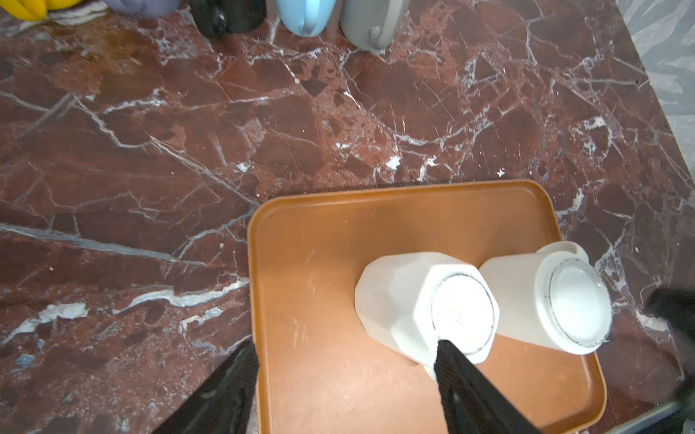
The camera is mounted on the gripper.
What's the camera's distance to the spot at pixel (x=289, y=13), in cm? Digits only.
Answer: 27.6
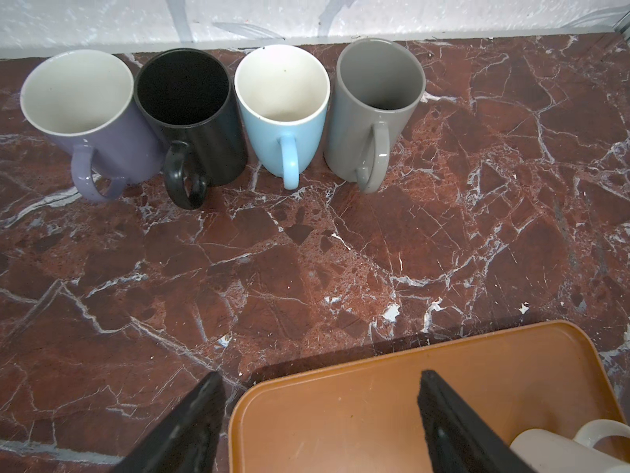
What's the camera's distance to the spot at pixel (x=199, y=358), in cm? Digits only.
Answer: 25.5
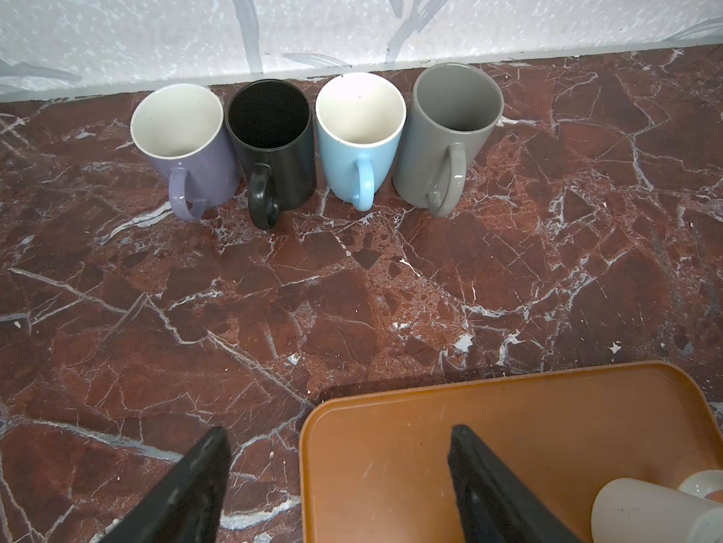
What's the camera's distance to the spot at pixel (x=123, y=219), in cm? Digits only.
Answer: 32.8
